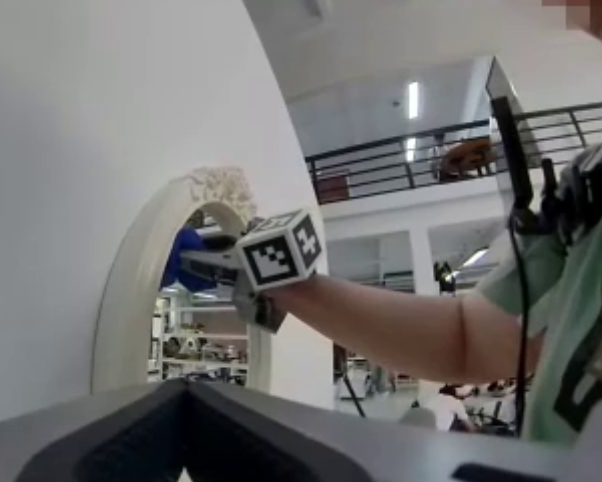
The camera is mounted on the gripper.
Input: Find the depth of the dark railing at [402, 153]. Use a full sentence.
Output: Seen from the camera, the dark railing at [402, 153] lies at a depth of 452.3 centimeters.
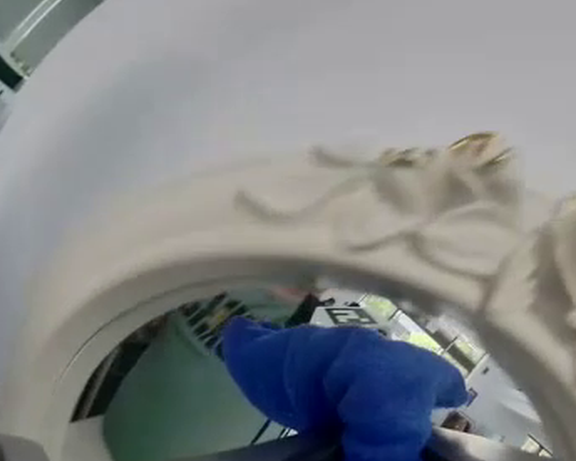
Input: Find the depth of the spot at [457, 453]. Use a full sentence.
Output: Seen from the camera, the spot at [457, 453] lies at a depth of 4.4 centimeters.
